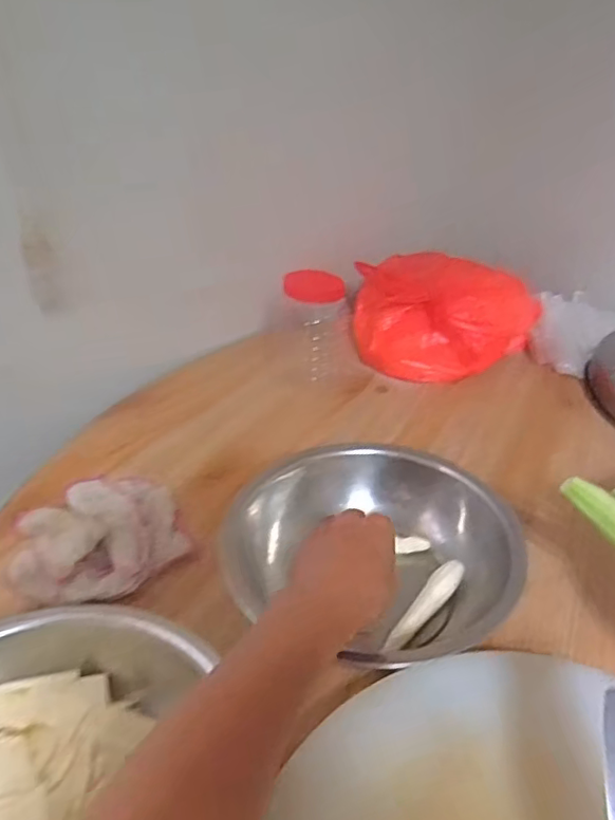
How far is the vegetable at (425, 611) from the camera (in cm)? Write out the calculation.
Opposite edges: (460, 561), (386, 653)
True size: about 11.2 cm
Size in the image = sqrt((460 - 386)^2 + (653 - 561)^2) = 118 px
Focal length: about 600 px
Distance from the camera = focal length * true size / size in the image = 600 * 11.2 / 118 = 56.9 cm
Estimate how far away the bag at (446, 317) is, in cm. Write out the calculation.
Opposite edges: (352, 317), (539, 317)
True size: about 32.0 cm
Size in the image = 539 - 352 = 187 px
Distance from the camera = focal length * true size / size in the image = 600 * 32.0 / 187 = 102.7 cm
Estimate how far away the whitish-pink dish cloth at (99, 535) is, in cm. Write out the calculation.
Opposite edges: (19, 547), (191, 547)
True size: about 17.2 cm
Size in the image = 191 - 19 = 172 px
Distance from the camera = focal length * true size / size in the image = 600 * 17.2 / 172 = 60.0 cm
